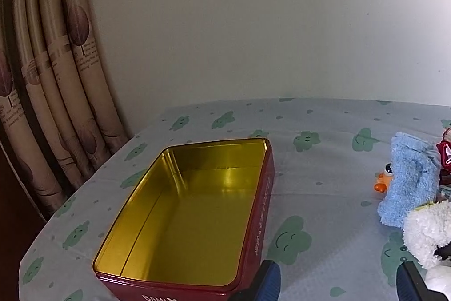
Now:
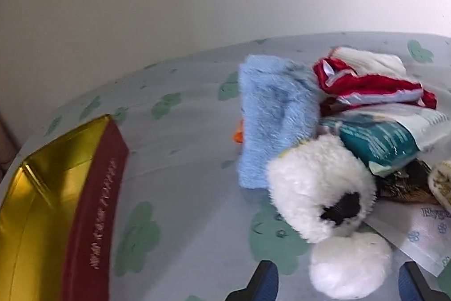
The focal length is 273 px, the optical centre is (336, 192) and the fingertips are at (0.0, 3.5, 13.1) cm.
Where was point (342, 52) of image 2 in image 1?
out of view
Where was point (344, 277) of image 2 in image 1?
[446, 288]
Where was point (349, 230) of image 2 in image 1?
[450, 263]
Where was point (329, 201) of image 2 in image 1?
[442, 243]
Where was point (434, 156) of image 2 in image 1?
out of view
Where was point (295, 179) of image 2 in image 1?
[425, 226]
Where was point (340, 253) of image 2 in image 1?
[446, 274]
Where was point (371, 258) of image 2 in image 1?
out of view
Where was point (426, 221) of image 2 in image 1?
out of view
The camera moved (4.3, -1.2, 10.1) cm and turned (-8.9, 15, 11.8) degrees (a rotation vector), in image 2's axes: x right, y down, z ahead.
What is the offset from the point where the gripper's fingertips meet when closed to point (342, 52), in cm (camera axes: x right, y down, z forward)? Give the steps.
Same point in image 1: out of view, so can't triangulate
Estimated depth ≈ 29.3 cm
Right of the camera ≈ 0.6 cm
Down from the camera ≈ -16.6 cm
Offset = (right, down, depth) − fingertips = (0.6, -16.6, 29.3) − (0.0, 3.5, 13.1) = (0.6, -20.1, 16.2) cm
If I closed now, would that point be between the fingertips? no
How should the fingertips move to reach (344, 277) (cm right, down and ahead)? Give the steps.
Same point in image 1: (446, 288)
Lens distortion: too large to triangulate
Estimated depth ≈ 13.6 cm
Right of the camera ≈ 0.4 cm
Down from the camera ≈ 4.4 cm
Offset = (right, down, depth) − fingertips = (0.4, 4.4, 13.6) − (0.0, 3.5, 13.1) = (0.4, 0.9, 0.5) cm
If I closed now, would that point be between the fingertips? yes
